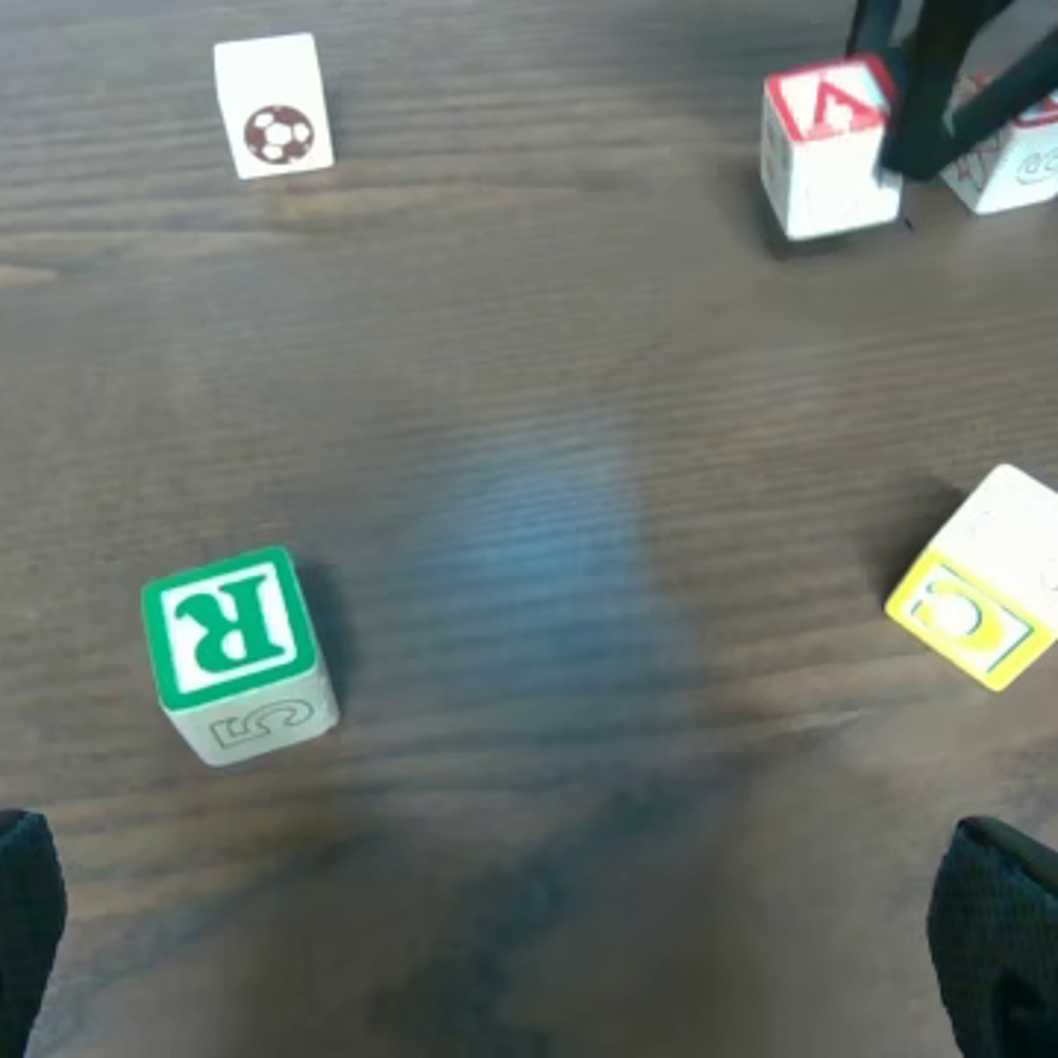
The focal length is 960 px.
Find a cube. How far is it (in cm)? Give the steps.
Location: (830, 189)
Edge pixels: (820, 66), (836, 230)
Size in pixels = sqrt((836 - 820)^2 + (230 - 66)^2) = 165 px
Real size: about 4.2 cm
Distance = focal length * real size / size in pixels = 960 * 4.2 / 165 = 24.4 cm
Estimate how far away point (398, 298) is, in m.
0.275
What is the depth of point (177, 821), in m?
0.194
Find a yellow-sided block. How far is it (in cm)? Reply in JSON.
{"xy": [947, 606], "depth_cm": 20.1}
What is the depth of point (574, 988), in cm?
17.7
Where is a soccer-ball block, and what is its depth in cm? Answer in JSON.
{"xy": [1015, 171], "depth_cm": 28.1}
